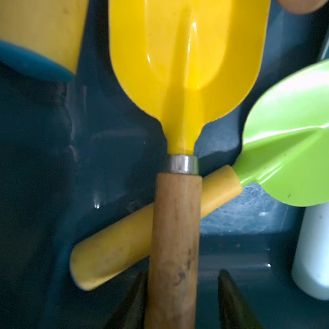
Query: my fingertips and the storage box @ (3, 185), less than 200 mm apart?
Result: Yes
